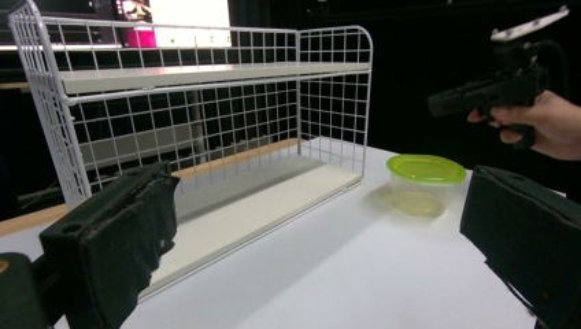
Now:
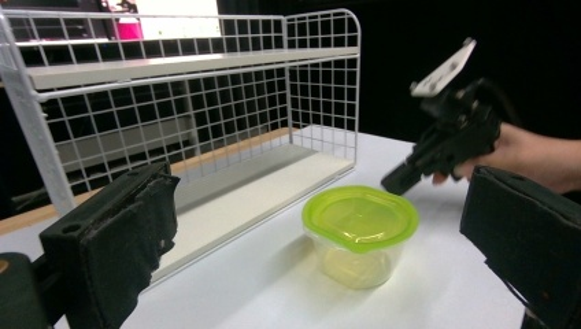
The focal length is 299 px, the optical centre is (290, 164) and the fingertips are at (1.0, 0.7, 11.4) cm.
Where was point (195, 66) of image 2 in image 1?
[211, 76]
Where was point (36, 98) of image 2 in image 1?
[66, 102]
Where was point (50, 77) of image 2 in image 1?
[80, 82]
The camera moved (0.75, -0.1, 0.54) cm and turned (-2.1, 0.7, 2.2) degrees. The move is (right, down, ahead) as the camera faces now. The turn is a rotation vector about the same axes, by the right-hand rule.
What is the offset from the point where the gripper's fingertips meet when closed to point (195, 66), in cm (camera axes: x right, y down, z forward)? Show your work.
Match in image 1: (211, 76)
Lens distortion: small
Without the rotation = (211, 76) rotated by (2.1, -0.7, -2.2) degrees = (203, 67)
Disparity in x = 203 - 195 = 8 px, too small to triangulate
Depth by eye ≈ 26.6 cm
Right of the camera ≈ -8.6 cm
Down from the camera ≈ -8.8 cm
Offset = (right, down, depth) - fingertips = (-8.6, -8.8, 26.6) - (1.0, 0.7, 11.4) = (-9.6, -9.5, 15.2) cm
Would the fingertips close on that exact spot? no
